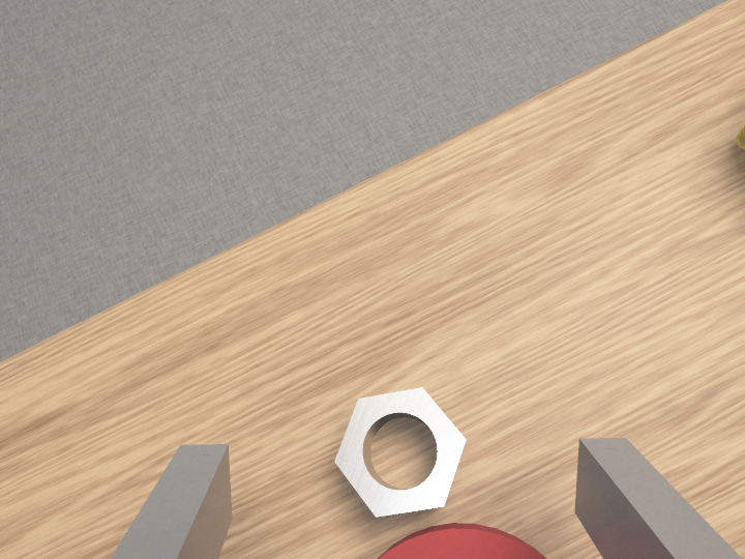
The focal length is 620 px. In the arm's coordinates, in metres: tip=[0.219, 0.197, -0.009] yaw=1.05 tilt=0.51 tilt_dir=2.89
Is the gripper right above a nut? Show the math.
Nut: at (363, 437)
Going straight down, the gripper lands at: (417, 475)
Offset right in the image: about -0.013 m
Offset up in the image: about 0.011 m
Image right, in the arm's axes = (cos(yaw), sin(yaw)) = (cos(1.05), sin(1.05)) = (0.498, 0.867)
Image up, in the arm's axes = (-sin(yaw), cos(yaw)) = (-0.867, 0.498)
Move = offset right * image right + offset up * image up = -0.013 * (0.498, 0.867) + 0.011 * (-0.867, 0.498) = (-0.016, -0.006) m
New position = tip + move = (0.219, 0.197) + (-0.016, -0.006) = (0.203, 0.191) m
Distance to move = sqrt((-0.016)^2 + (-0.006)^2) = 0.017 m
Lined up (within 0.02 m)? 0.017 < 0.02, so yes
